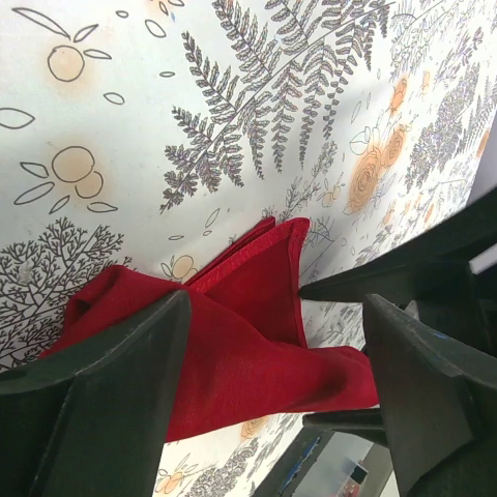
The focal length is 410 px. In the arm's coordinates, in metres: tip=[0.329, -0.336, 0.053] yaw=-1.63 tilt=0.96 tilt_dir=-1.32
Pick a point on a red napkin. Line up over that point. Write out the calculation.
Red napkin: pixel (250, 368)
Where the gripper would land: (210, 269)
Gap right in the picture ≈ -0.005 m, after correcting for the viewing angle (in raw pixels, the point is right of the landing spot)
Gap up in the picture ≈ -0.040 m
Picture right, in the arm's axes = (cos(yaw), sin(yaw)) = (cos(-1.63), sin(-1.63)) = (-0.059, -0.998)
Picture up, in the arm's axes = (-sin(yaw), cos(yaw)) = (0.998, -0.059)
Move = gap right × picture right + gap up × picture up = -0.005 × (-0.059, -0.998) + (-0.040) × (0.998, -0.059) = (-0.040, 0.007) m
Goal = tip + move = (0.329, -0.336) + (-0.040, 0.007) = (0.289, -0.329) m
Length of the move = √((-0.040)² + 0.007²) = 0.041 m
Already lined up (within 0.02 m)? 0.041 ≥ 0.02, so no
